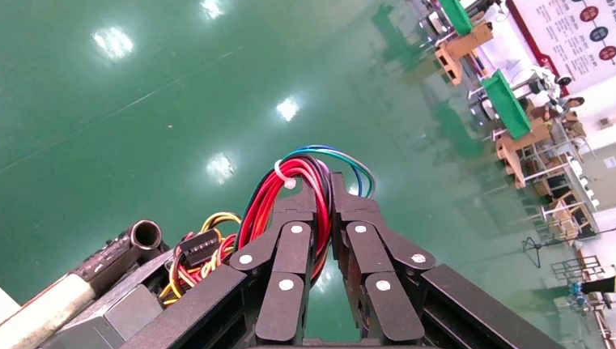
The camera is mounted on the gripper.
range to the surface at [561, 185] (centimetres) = 502.2
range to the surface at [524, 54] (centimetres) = 533.9
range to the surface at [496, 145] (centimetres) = 470.0
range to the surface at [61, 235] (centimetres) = 104.6
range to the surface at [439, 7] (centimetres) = 472.2
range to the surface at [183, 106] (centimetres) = 154.2
